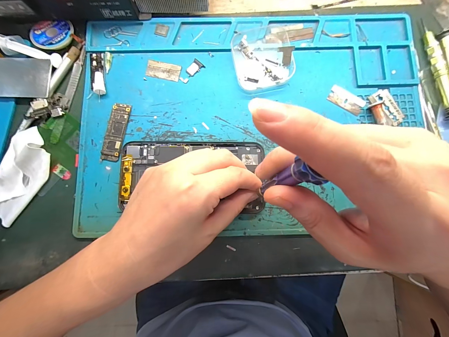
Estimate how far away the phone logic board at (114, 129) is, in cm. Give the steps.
Edge pixels: (122, 103), (108, 161)
True span: about 6.4 cm
Apparent span = sqrt((122 - 108)^2 + (161 - 103)^2) = 60 px
Focal length: about 190 px
Distance = focal length * true span / apparent span = 190 * 6.4 / 60 = 20.3 cm
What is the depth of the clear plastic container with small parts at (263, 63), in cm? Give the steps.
Edge pixels: (232, 58), (294, 58)
True span: about 6.9 cm
Apparent span = 294 - 232 = 62 px
Distance = focal length * true span / apparent span = 190 * 6.9 / 62 = 21.1 cm
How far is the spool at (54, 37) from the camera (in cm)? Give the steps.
Edge pixels: (29, 32), (74, 32)
True span: about 5.0 cm
Apparent span = 74 - 29 = 45 px
Distance = focal length * true span / apparent span = 190 * 5.0 / 45 = 21.1 cm
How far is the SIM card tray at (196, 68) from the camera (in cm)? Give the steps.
Edge pixels: (201, 62), (188, 75)
True span: about 2.0 cm
Apparent span = sqrt((201 - 188)^2 + (75 - 62)^2) = 18 px
Distance = focal length * true span / apparent span = 190 * 2.0 / 18 = 21.1 cm
